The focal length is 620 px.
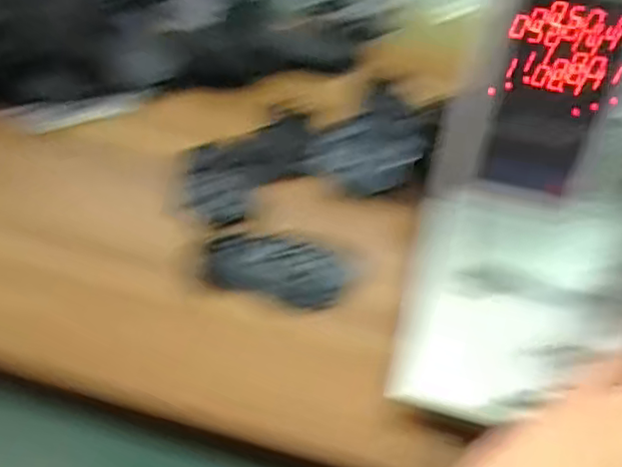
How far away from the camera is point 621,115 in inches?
17.08

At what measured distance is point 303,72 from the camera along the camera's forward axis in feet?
2.390

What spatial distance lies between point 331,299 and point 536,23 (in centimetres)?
23.1

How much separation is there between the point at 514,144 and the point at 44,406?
533mm

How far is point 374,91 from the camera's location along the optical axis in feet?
2.165

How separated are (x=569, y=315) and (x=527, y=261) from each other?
0.051 metres

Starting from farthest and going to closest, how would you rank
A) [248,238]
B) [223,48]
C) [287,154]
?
[223,48] > [287,154] > [248,238]

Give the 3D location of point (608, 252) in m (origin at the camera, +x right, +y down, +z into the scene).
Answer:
(0.205, 0.013, 0.433)

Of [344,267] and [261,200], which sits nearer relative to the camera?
[344,267]

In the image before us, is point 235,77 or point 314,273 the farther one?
point 235,77

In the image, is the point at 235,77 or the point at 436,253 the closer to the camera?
the point at 436,253

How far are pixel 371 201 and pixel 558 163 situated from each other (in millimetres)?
148

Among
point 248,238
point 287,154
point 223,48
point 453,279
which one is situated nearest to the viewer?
point 453,279

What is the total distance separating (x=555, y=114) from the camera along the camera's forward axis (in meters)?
0.444

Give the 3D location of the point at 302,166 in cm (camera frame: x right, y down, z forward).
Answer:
(-0.7, -5.9, 55.1)

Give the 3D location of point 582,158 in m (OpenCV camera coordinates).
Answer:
(0.196, -0.054, 0.455)

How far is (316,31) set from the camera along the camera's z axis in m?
0.750

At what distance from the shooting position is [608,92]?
0.427m

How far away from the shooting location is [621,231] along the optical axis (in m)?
0.440

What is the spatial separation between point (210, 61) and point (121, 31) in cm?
16.0

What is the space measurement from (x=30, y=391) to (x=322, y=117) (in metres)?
0.399

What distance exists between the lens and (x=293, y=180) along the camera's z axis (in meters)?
0.539

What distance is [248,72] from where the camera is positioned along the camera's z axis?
2.228 ft
